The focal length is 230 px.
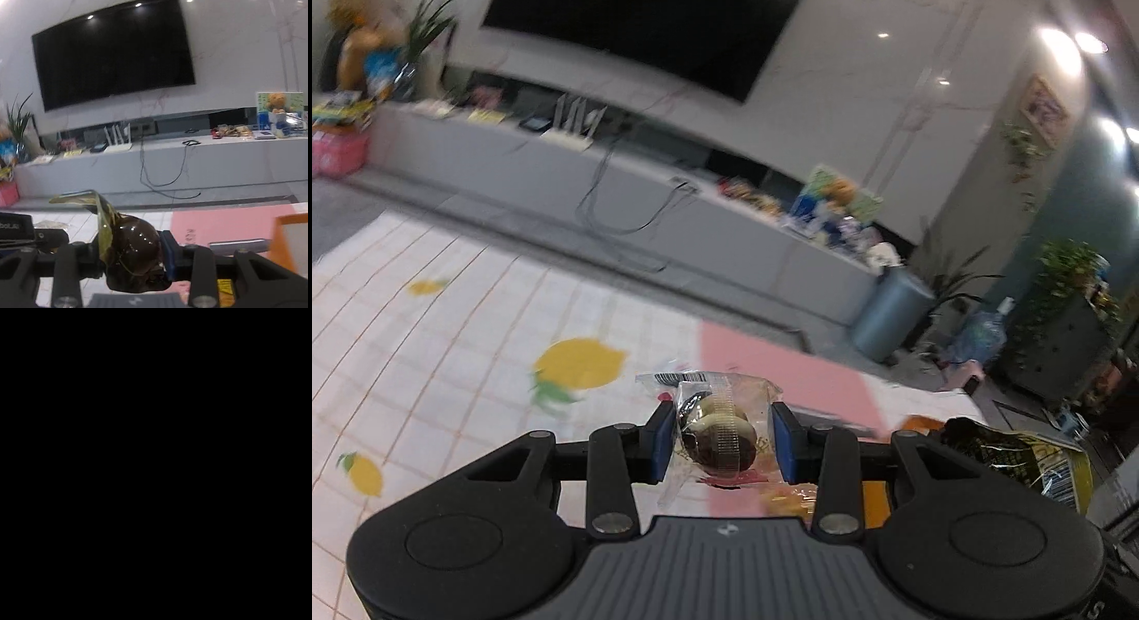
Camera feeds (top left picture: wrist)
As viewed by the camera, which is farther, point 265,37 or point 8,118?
point 8,118

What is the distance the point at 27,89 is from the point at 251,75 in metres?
1.843

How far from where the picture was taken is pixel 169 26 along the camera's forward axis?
1.438 m

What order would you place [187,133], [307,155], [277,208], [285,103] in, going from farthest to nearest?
[187,133] → [285,103] → [307,155] → [277,208]

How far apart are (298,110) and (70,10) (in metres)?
1.932

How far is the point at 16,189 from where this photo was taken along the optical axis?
1.829m

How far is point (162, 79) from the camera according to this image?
1558mm

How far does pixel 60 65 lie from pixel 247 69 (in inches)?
54.77

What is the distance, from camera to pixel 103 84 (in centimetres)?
163.4

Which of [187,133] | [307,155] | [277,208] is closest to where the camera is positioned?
[277,208]

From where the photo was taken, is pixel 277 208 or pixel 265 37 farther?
pixel 265 37

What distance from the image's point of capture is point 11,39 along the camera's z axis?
1.724 meters

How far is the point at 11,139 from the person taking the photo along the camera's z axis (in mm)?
1913

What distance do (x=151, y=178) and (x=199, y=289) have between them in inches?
60.71

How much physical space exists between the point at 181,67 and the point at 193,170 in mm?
693

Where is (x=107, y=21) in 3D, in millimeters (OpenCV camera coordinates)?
(-315, -969, 1484)

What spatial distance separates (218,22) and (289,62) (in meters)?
0.599

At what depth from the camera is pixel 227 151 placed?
1.462m

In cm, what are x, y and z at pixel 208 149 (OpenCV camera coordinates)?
(34.5, -3.4, 147.9)

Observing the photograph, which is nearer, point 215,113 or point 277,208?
point 277,208

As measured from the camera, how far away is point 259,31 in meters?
1.430

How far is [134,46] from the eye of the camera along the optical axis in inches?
59.77

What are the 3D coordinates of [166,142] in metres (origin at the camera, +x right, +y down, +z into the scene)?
(0.091, -0.080, 1.664)
